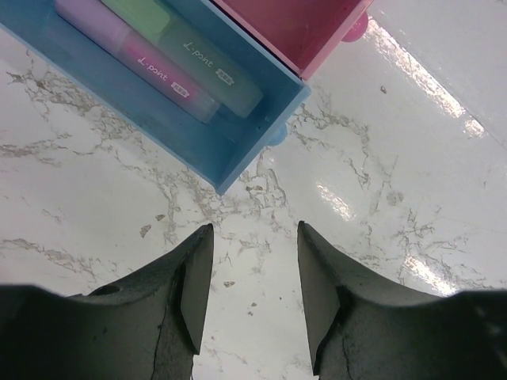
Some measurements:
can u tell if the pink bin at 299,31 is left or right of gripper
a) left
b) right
b

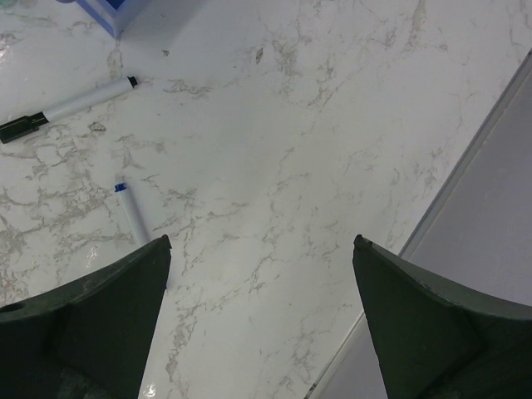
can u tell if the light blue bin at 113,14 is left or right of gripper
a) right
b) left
b

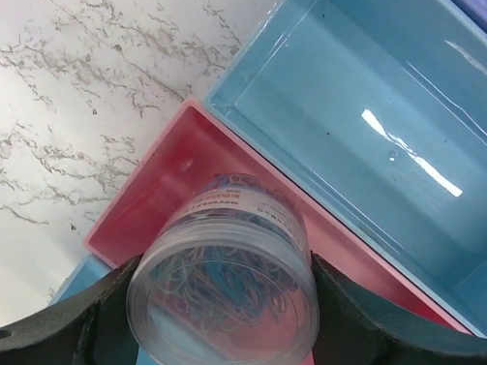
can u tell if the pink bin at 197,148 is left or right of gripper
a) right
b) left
b

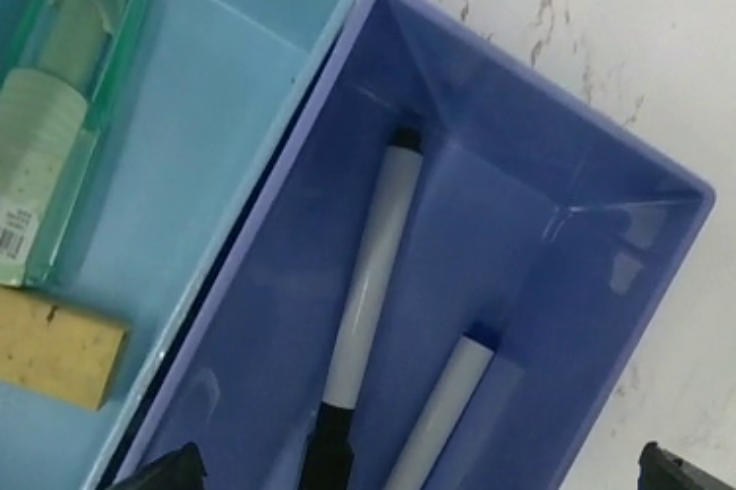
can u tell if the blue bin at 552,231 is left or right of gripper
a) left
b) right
b

